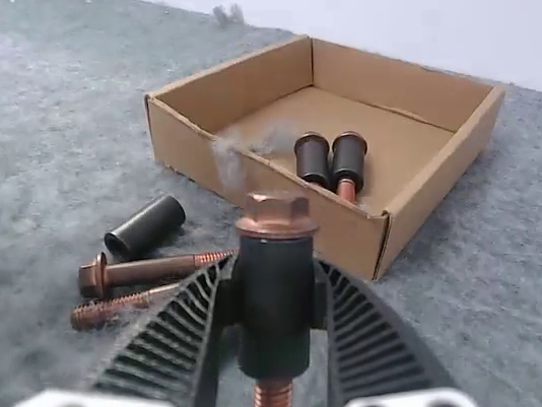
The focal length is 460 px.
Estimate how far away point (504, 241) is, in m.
0.221
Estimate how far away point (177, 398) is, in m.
0.077
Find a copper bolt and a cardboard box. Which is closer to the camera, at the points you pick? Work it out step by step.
Copper bolt: at (96, 276), depth ≈ 18.2 cm
Cardboard box: at (426, 121), depth ≈ 30.9 cm
Depths: 18.2 < 30.9
Closer to the camera: copper bolt
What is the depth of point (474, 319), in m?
0.184
